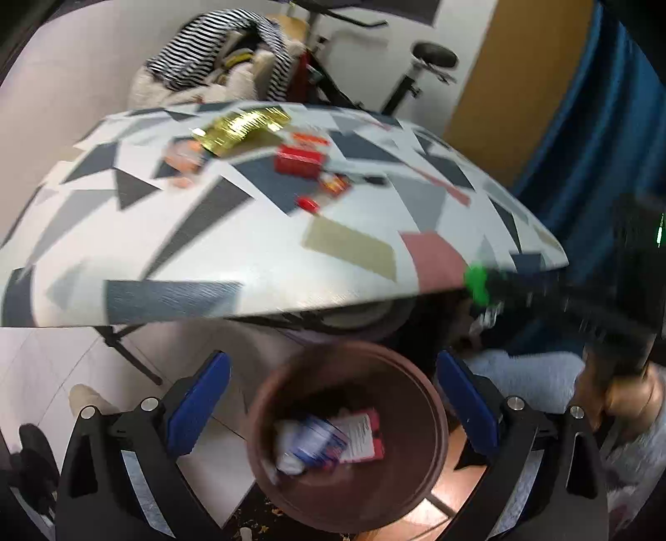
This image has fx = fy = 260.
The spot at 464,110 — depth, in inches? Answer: 23.1
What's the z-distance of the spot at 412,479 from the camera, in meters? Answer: 0.265
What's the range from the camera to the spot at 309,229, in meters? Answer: 0.230
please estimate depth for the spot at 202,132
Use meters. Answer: 0.318
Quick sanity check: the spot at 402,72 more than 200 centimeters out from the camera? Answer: No.
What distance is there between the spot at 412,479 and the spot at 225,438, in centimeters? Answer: 42.8
